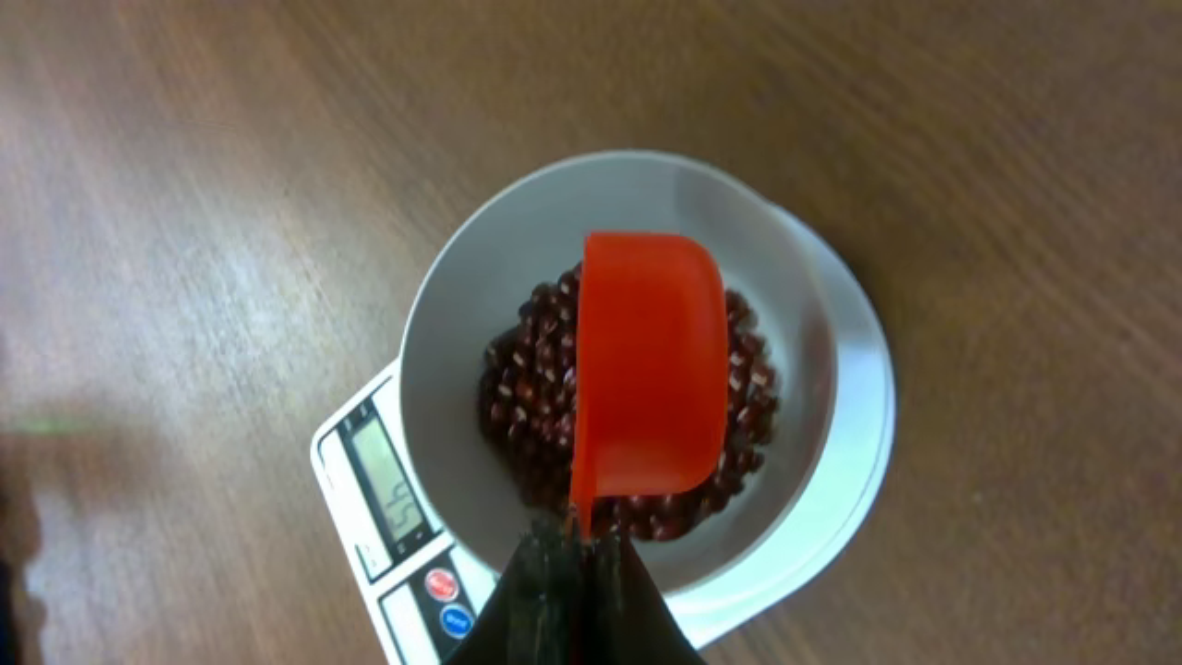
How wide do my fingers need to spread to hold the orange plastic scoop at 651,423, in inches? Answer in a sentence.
The real-world width of the orange plastic scoop at 651,423 is close to 1.2 in.
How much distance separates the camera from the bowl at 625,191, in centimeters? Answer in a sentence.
The distance between the lens and the bowl at 625,191 is 17.9 cm.
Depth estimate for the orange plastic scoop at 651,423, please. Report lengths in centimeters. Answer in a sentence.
From the lens, the orange plastic scoop at 651,423 is about 11.4 cm away.
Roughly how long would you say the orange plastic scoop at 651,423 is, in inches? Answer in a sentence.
Taking its longest dimension, the orange plastic scoop at 651,423 measures about 2.1 in.
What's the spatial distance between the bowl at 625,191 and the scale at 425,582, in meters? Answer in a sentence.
The distance of the bowl at 625,191 from the scale at 425,582 is about 0.166 m.
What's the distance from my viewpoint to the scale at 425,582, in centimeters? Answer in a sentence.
The scale at 425,582 is at a depth of 23.1 cm.
